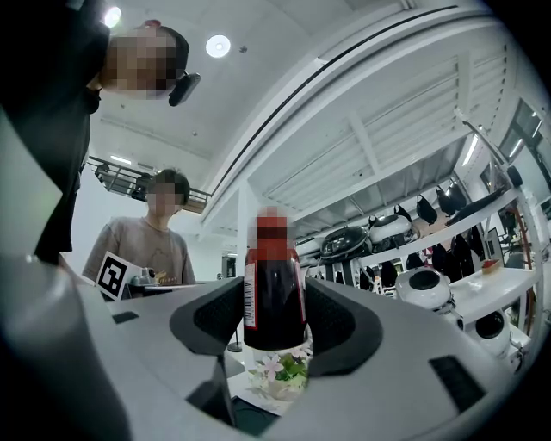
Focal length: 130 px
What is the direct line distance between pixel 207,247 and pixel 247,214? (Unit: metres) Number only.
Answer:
3.68
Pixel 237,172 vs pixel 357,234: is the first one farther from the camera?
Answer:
yes
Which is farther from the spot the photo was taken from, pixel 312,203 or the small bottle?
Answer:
pixel 312,203
